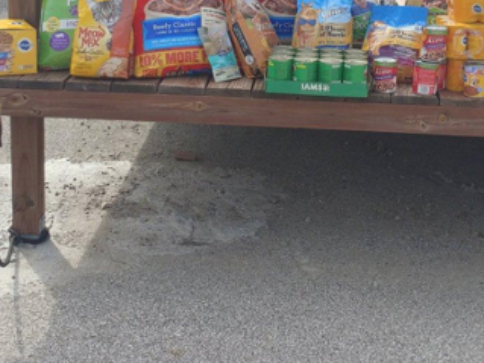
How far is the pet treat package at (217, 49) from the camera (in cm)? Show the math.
Edge pixels: (207, 7), (227, 82)
Actual size ≈ 30.1 cm
Apparent size = √((227 - 207)² + (82 - 7)²) = 78 px
Focal length ≈ 1020 px
Distance = focal length × actual size / apparent size = 1020 × 30.1 / 78 = 393.6 cm
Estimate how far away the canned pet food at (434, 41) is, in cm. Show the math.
Edge pixels: (433, 24), (433, 62)
Actual size ≈ 13.9 cm
Apparent size = 62 - 24 = 38 px
Distance = focal length × actual size / apparent size = 1020 × 13.9 / 38 = 373.1 cm
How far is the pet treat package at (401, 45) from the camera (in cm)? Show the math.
Edge pixels: (419, 6), (400, 82)
Actual size ≈ 30.3 cm
Apparent size = √((419 - 400)² + (82 - 6)²) = 78 px
Distance = focal length × actual size / apparent size = 1020 × 30.3 / 78 = 396.2 cm
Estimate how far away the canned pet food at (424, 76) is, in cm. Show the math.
Edge pixels: (426, 61), (426, 96)
Actual size ≈ 13.1 cm
Apparent size = 96 - 61 = 35 px
Distance = focal length × actual size / apparent size = 1020 × 13.1 / 35 = 381.8 cm
